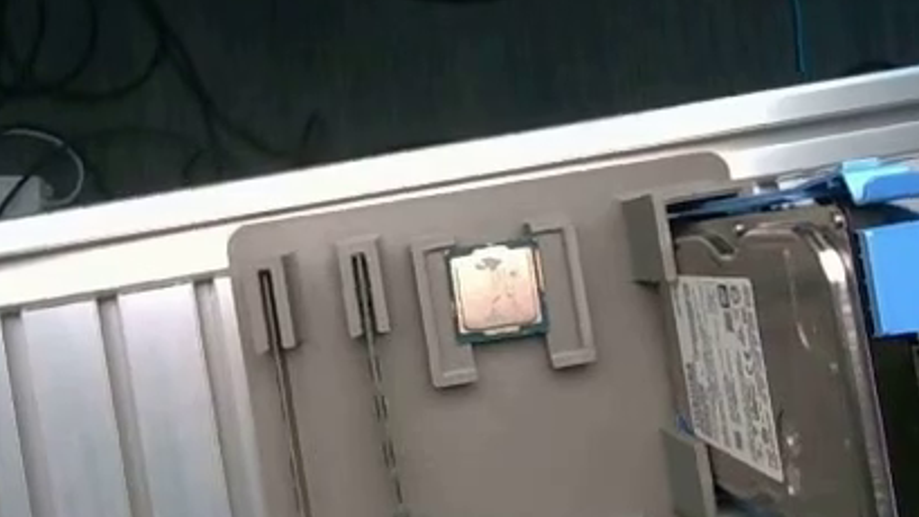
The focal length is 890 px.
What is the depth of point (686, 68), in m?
1.186
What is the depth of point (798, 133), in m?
0.374
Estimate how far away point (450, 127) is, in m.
1.177
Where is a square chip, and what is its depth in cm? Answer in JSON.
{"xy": [499, 304], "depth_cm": 34.8}
